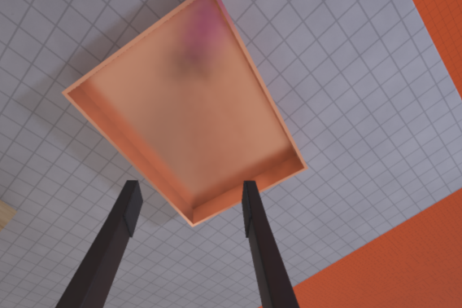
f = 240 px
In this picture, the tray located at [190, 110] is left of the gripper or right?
left
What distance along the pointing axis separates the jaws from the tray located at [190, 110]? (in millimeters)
129
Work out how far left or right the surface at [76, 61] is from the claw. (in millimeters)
left by 108
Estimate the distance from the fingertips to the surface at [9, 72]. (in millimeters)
209
